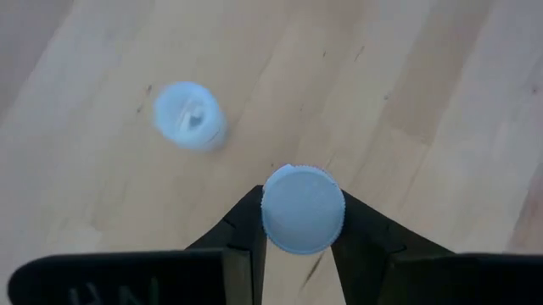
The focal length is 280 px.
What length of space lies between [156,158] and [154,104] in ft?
0.127

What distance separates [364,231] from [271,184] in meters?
0.031

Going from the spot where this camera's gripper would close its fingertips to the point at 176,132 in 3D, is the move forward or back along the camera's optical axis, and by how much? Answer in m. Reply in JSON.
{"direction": "forward", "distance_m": 0.029}

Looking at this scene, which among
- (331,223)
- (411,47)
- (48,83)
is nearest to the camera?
(331,223)

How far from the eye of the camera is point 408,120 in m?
0.214

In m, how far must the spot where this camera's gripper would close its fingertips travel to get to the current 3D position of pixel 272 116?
0.105

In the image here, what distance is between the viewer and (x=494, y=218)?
21.9 cm

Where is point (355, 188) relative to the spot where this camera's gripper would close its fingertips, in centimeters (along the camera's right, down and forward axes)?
(5.2, 0.6, 9.8)

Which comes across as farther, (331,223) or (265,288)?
(265,288)

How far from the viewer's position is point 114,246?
0.187 m

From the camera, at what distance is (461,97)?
22.0 cm

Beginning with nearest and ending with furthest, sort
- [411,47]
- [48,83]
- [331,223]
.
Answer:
1. [331,223]
2. [48,83]
3. [411,47]

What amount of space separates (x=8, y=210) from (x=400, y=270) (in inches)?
9.43

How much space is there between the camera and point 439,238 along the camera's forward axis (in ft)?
0.698

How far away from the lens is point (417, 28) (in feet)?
0.718

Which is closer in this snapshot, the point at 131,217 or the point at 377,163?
the point at 131,217

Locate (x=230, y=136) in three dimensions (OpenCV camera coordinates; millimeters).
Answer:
(-31, -13, 199)

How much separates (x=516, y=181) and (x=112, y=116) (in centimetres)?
31.7

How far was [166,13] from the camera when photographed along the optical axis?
0.198 meters

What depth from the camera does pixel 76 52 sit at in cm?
19.0

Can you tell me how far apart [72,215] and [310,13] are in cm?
22.5

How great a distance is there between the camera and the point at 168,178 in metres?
0.193

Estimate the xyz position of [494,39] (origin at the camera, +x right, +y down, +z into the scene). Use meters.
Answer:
(0.184, -0.096, 0.226)

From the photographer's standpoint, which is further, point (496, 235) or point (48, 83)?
point (496, 235)

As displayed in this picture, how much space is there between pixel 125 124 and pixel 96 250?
0.089m

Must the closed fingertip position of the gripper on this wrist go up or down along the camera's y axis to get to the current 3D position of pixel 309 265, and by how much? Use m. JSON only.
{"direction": "down", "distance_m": 0.062}

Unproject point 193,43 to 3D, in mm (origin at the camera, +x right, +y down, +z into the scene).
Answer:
(-58, -82, 199)
